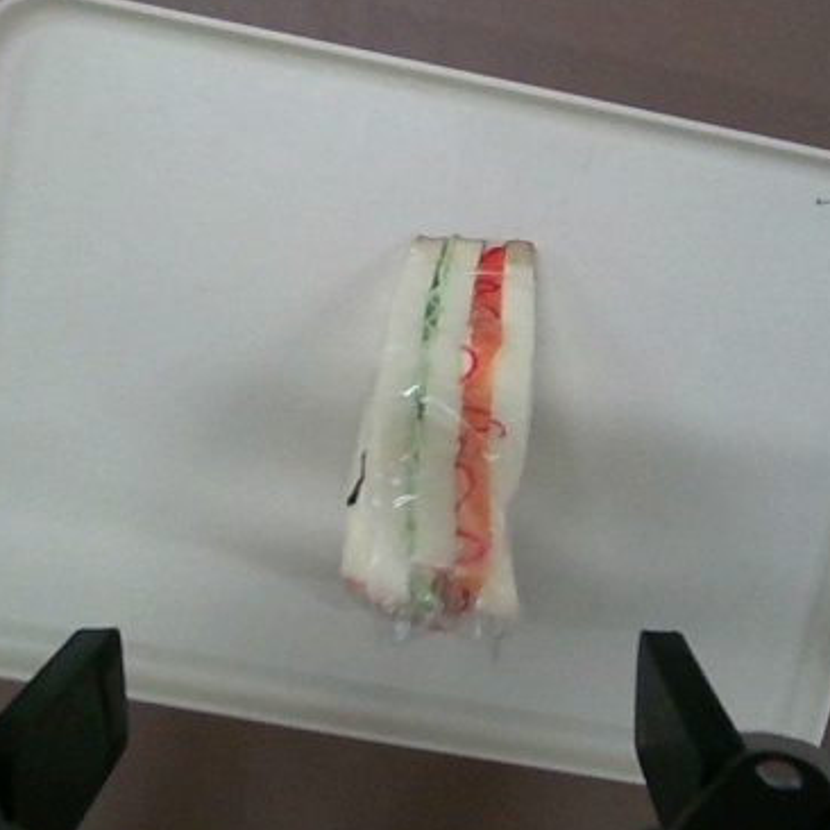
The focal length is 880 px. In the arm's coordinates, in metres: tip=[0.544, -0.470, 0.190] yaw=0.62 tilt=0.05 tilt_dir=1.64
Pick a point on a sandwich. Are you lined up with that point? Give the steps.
Sandwich: pixel (450, 443)
Spot straight below the gripper: (404, 465)
Offset right in the image ≈ 0.016 m
Offset up in the image ≈ 0.007 m
Image right, in the arm's axes = (cos(yaw), sin(yaw)) = (cos(0.62), sin(0.62)) = (0.814, 0.581)
Image up, in the arm's axes = (-sin(yaw), cos(yaw)) = (-0.581, 0.814)
Move = offset right · image right + offset up · image up = 0.016 · (0.814, 0.581) + 0.007 · (-0.581, 0.814) = (0.009, 0.015) m
Target = tip + move = (0.544, -0.470) + (0.009, 0.015) = (0.553, -0.455) m
Length of the move = √(0.009² + 0.015²) = 0.017 m
Lined up (within 0.02 m)? 0.017 < 0.02, so yes
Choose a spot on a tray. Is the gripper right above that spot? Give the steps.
Tray: pixel (132, 259)
Spot straight below the gripper: (404, 465)
Offset right in the image ≈ -0.101 m
Offset up in the image ≈ 0.071 m
Image right, in the arm's axes = (cos(yaw), sin(yaw)) = (cos(0.62), sin(0.62)) = (0.814, 0.581)
Image up, in the arm's axes = (-sin(yaw), cos(yaw)) = (-0.581, 0.814)
Move = offset right · image right + offset up · image up = -0.101 · (0.814, 0.581) + 0.071 · (-0.581, 0.814) = (-0.123, -0.001) m
Target = tip + move = (0.544, -0.470) + (-0.123, -0.001) = (0.421, -0.471) m
Length of the move = √((-0.123)² + (-0.001)²) = 0.123 m
Lined up (within 0.02 m)? 0.123 ≥ 0.02, so no
